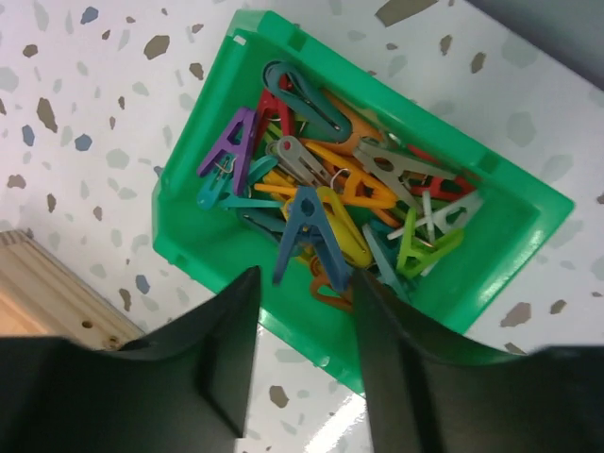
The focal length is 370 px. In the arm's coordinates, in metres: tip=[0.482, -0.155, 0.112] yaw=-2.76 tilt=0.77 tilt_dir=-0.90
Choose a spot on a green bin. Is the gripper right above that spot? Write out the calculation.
Green bin: at (209, 244)
Going straight down, the gripper lands at: (334, 251)
Offset right in the image ≈ -0.062 m
Offset up in the image ≈ 0.004 m
Image right, in the arm's axes = (cos(yaw), sin(yaw)) = (cos(-2.76), sin(-2.76)) = (-0.928, -0.372)
Image up, in the arm's axes = (-sin(yaw), cos(yaw)) = (0.372, -0.928)
Move = offset right × image right + offset up × image up = -0.062 × (-0.928, -0.372) + 0.004 × (0.372, -0.928) = (0.059, 0.019) m
New position = tip + move = (0.482, -0.155) + (0.059, 0.019) = (0.541, -0.136) m
Length of the move = √(0.059² + 0.019²) = 0.062 m
Lined up (within 0.02 m)? 0.062 ≥ 0.02, so no
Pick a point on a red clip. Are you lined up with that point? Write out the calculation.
Red clip: at (271, 106)
Going straight down, the gripper lands at: (334, 251)
Offset right in the image ≈ -0.038 m
Offset up in the image ≈ 0.079 m
Image right, in the arm's axes = (cos(yaw), sin(yaw)) = (cos(-2.76), sin(-2.76)) = (-0.928, -0.372)
Image up, in the arm's axes = (-sin(yaw), cos(yaw)) = (0.372, -0.928)
Move = offset right × image right + offset up × image up = -0.038 × (-0.928, -0.372) + 0.079 × (0.372, -0.928) = (0.065, -0.059) m
New position = tip + move = (0.482, -0.155) + (0.065, -0.059) = (0.547, -0.214) m
Length of the move = √(0.065² + (-0.059)²) = 0.088 m
Lined up (within 0.02 m)? 0.088 ≥ 0.02, so no
